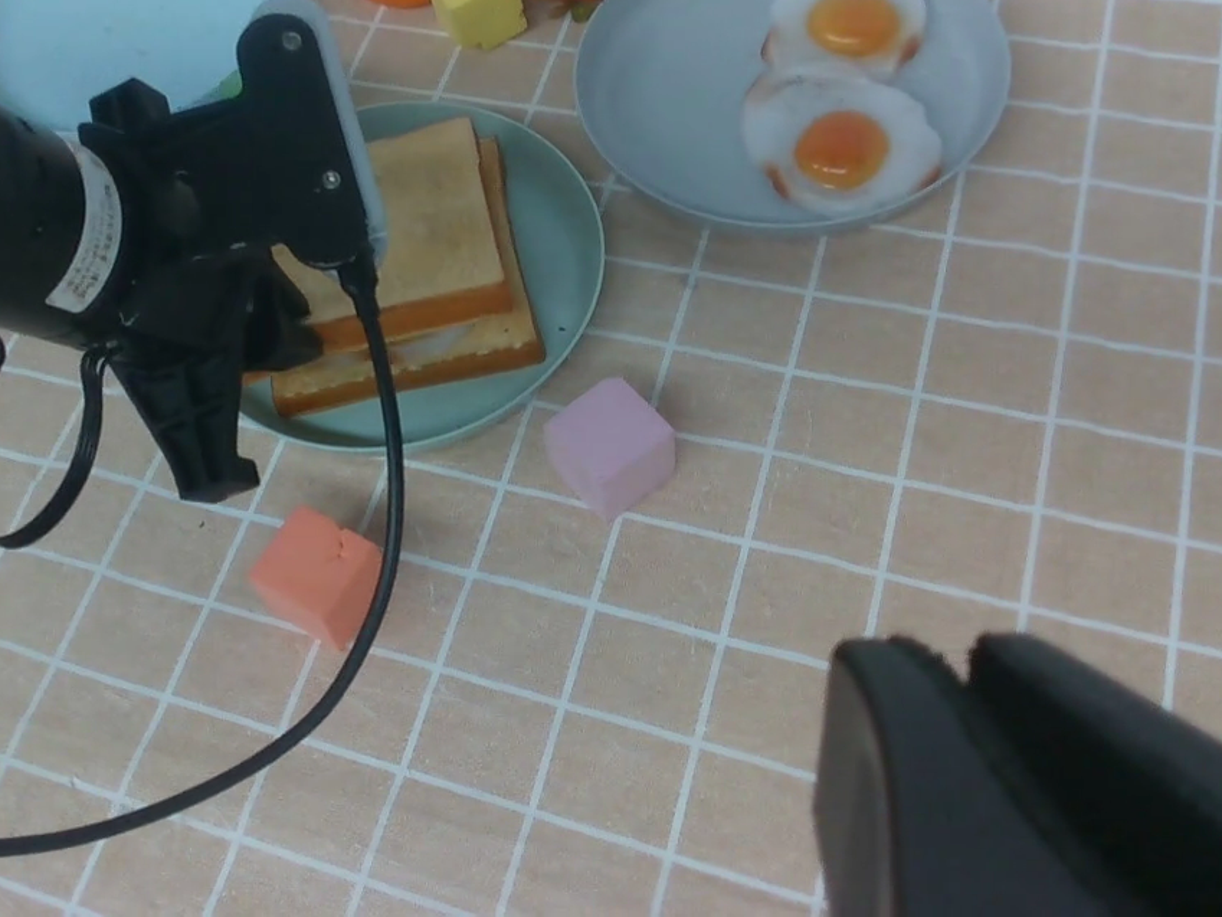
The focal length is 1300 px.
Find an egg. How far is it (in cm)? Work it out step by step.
Position in the image: (847, 7)
Endpoints: (772, 6), (926, 21)
Apparent span = √((926 − 772)² + (21 − 6)²) = 155 px
Real span ≈ 6.9 cm
Distance = focal length × real span ÷ apparent span = 1300 × 6.9 ÷ 155 = 57.9 cm
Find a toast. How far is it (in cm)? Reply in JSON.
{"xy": [488, 346], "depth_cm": 53.2}
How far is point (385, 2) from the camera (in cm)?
66.9
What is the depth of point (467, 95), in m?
0.634
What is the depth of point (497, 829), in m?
0.452
